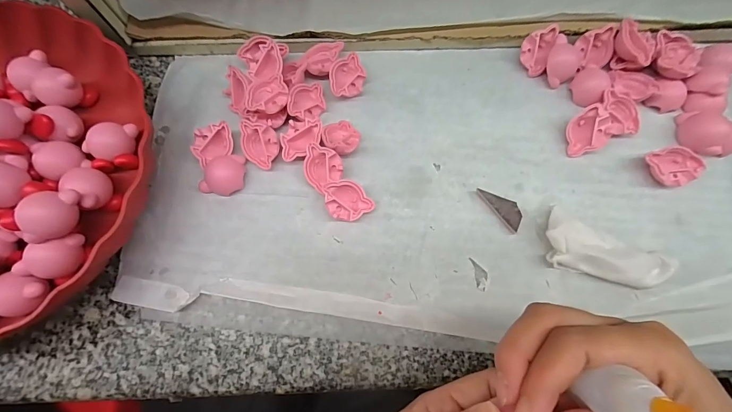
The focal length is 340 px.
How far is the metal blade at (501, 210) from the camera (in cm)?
24.1
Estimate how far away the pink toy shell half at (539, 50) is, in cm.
27.2
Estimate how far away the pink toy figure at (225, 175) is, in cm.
24.8
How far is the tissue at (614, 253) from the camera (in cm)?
22.9
